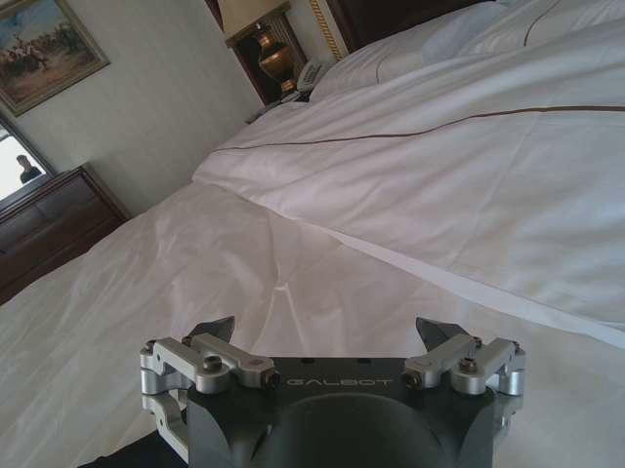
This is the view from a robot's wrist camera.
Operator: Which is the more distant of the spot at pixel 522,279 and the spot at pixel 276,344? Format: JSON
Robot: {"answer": "spot at pixel 276,344"}
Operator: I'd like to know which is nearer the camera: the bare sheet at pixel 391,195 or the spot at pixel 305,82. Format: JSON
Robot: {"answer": "bare sheet at pixel 391,195"}
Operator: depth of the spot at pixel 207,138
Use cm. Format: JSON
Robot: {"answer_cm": 338.1}
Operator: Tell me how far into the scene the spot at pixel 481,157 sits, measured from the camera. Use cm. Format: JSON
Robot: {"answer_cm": 38.6}
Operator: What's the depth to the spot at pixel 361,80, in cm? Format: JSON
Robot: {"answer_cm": 133.7}
